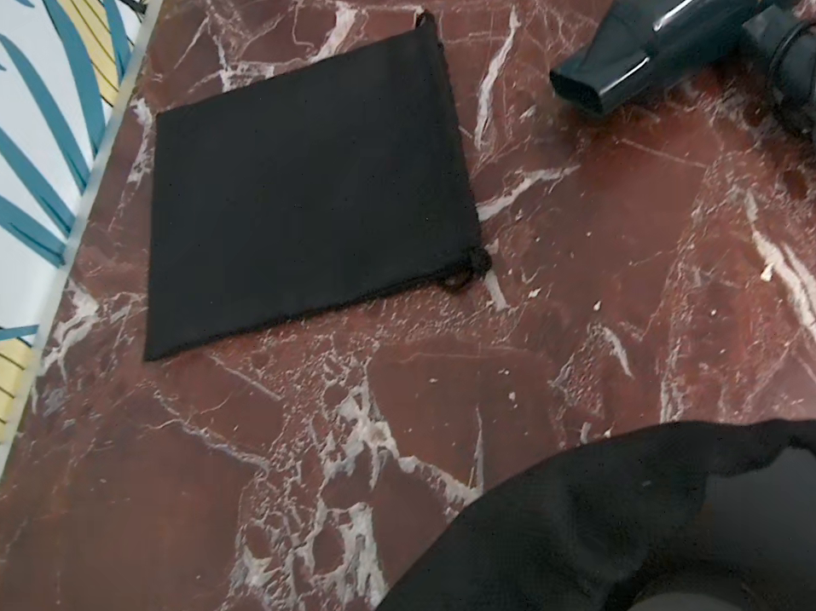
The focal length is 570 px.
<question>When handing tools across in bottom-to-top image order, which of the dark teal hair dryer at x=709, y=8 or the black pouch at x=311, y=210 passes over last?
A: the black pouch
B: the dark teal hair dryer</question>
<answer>B</answer>
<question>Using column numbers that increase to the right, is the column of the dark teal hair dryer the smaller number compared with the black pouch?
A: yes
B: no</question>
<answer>B</answer>
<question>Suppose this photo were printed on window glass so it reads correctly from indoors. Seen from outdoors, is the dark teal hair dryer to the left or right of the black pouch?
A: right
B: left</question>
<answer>B</answer>
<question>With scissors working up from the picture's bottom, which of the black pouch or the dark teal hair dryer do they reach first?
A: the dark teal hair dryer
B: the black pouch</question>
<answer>B</answer>
